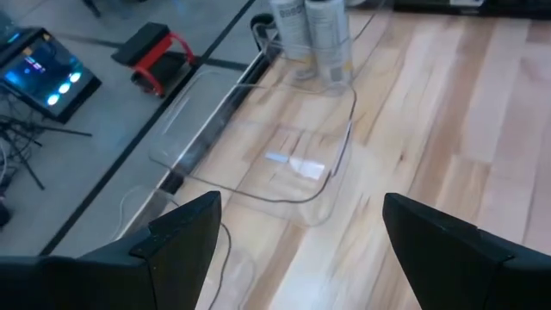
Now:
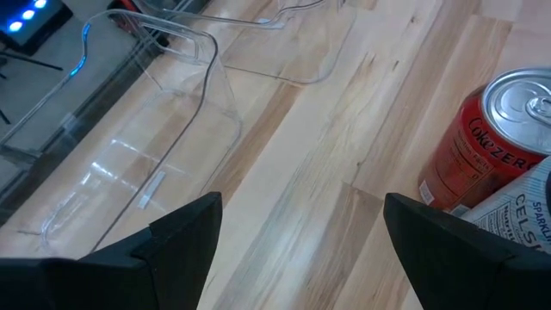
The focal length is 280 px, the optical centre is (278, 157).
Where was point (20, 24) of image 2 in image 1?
[57, 97]
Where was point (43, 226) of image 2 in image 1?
out of view
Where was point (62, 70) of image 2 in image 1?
[91, 136]
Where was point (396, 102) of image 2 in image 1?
[390, 250]
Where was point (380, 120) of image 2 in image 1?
[376, 268]
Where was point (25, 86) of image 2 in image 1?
[58, 153]
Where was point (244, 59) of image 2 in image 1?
[255, 196]
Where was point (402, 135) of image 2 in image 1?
[397, 286]
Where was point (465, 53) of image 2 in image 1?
[450, 198]
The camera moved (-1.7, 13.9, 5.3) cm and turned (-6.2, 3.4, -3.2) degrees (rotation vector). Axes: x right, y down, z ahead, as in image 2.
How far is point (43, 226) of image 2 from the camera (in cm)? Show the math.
Same point in image 1: out of view, so can't triangulate
Estimated depth ~ 31.1 cm
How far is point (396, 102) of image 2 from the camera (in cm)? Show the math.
Same point in image 1: (390, 250)
Lens distortion: small
Without the rotation = (390, 250) rotated by (6.2, -3.4, 3.2) degrees = (364, 221)
Shift in y = 221 - 102 = 119 px
Pixels from centre = 221 - 157 = 64 px
Depth = (focal length * move down - pixels from centre * move ahead) / shift = (280 * 13.9 - 64 * 5.3) / 119 = (3892 - 339.2) / 119 = 3552.8 / 119 = 29.9 cm
